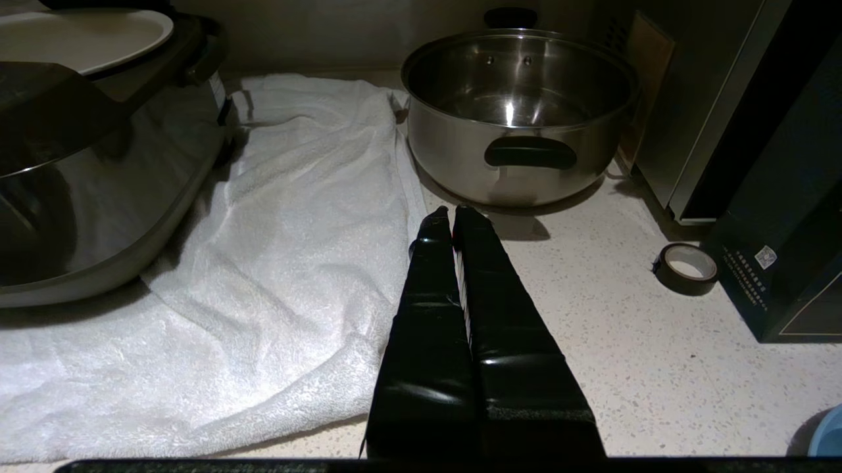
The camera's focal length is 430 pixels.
Question: Relative to the roll at <686, 267>, is steering to the left a move away from or toward it?
Answer: away from

Question: Suppose a sheet of paper hides the photo's right half. Would most of the roll at <686, 267> be hidden?
Answer: yes

